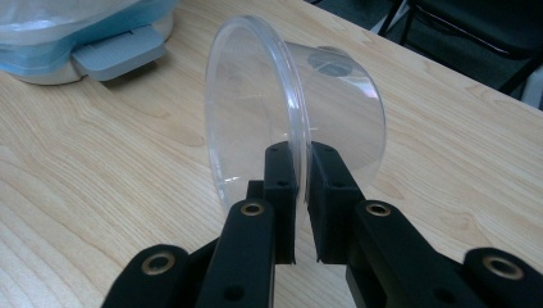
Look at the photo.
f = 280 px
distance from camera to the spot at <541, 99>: 1.210 meters
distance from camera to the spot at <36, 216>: 0.174 meters
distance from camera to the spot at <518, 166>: 0.238 meters
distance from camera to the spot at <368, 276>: 0.069 meters
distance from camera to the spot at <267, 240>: 0.061 meters
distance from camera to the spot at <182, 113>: 0.233 meters
